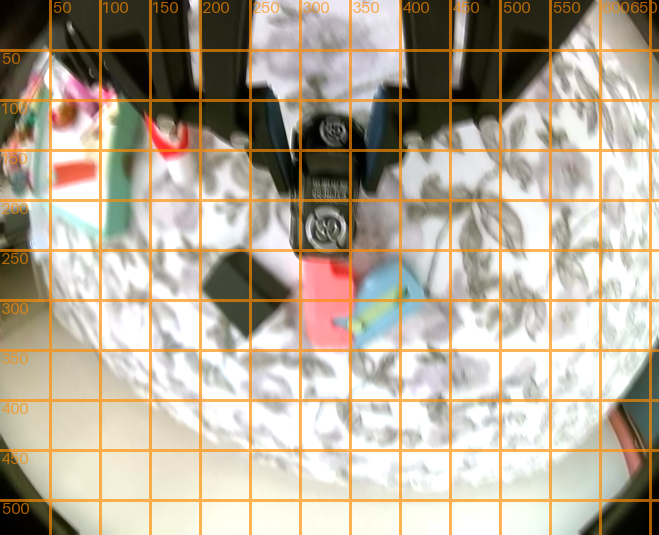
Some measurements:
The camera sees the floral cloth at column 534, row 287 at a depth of 14.6 centimetres.
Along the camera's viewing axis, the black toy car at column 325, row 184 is 10.0 centimetres out.
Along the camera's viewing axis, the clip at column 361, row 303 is 15.1 centimetres out.
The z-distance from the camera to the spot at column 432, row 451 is 21.9 centimetres.
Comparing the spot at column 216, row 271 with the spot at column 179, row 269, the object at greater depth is the spot at column 179, row 269.
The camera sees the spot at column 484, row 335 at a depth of 16.3 centimetres.
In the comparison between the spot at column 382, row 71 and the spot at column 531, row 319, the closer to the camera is the spot at column 382, row 71.
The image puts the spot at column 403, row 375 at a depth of 18.2 centimetres.
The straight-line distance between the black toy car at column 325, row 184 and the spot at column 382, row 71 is 9.1 centimetres.
